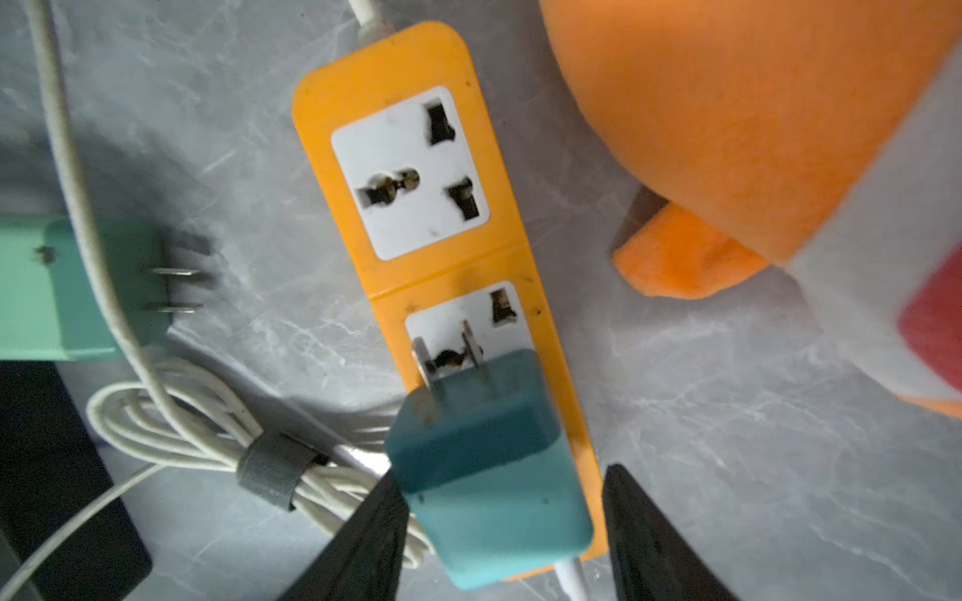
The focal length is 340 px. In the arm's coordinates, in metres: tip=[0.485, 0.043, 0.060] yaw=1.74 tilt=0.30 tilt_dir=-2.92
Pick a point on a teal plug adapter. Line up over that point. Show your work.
Teal plug adapter: pixel (488, 452)
Going straight down, the gripper lands at: (497, 484)
Offset right in the picture ≈ -0.003 m
Offset up in the picture ≈ 0.020 m
Picture right, in the arm's axes = (cos(yaw), sin(yaw)) = (cos(1.74), sin(1.74)) = (-0.168, 0.986)
Picture up, in the arm's axes = (-sin(yaw), cos(yaw)) = (-0.986, -0.168)
Move = offset right × picture right + offset up × picture up = -0.003 × (-0.168, 0.986) + 0.020 × (-0.986, -0.168) = (-0.019, -0.006) m
New position = tip + move = (0.485, 0.043) + (-0.019, -0.006) = (0.466, 0.037) m
Distance to move = √((-0.019)² + (-0.006)²) = 0.01992 m
Lined up to begin with (within 0.02 m)? 0.01992 < 0.02, so yes
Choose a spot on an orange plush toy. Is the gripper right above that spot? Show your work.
Orange plush toy: pixel (729, 130)
Going straight down, the gripper lands at: (497, 484)
Offset right in the picture ≈ 0.047 m
Offset up in the picture ≈ 0.085 m
Picture right, in the arm's axes = (cos(yaw), sin(yaw)) = (cos(1.74), sin(1.74)) = (-0.168, 0.986)
Picture up, in the arm's axes = (-sin(yaw), cos(yaw)) = (-0.986, -0.168)
Move = offset right × picture right + offset up × picture up = 0.047 × (-0.168, 0.986) + 0.085 × (-0.986, -0.168) = (-0.092, 0.032) m
New position = tip + move = (0.485, 0.043) + (-0.092, 0.032) = (0.393, 0.075) m
Distance to move = √((-0.092)² + 0.032²) = 0.097 m
Lined up (within 0.02 m)? 0.097 ≥ 0.02, so no
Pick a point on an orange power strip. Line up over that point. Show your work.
Orange power strip: pixel (385, 52)
Going straight down, the gripper lands at: (497, 484)
Offset right in the picture ≈ -0.029 m
Offset up in the picture ≈ 0.106 m
Picture right, in the arm's axes = (cos(yaw), sin(yaw)) = (cos(1.74), sin(1.74)) = (-0.168, 0.986)
Picture up, in the arm's axes = (-sin(yaw), cos(yaw)) = (-0.986, -0.168)
Move = offset right × picture right + offset up × picture up = -0.029 × (-0.168, 0.986) + 0.106 × (-0.986, -0.168) = (-0.100, -0.046) m
New position = tip + move = (0.485, 0.043) + (-0.100, -0.046) = (0.385, -0.003) m
Distance to move = √((-0.100)² + (-0.046)²) = 0.110 m
Lined up to begin with (within 0.02 m)? 0.110 ≥ 0.02, so no
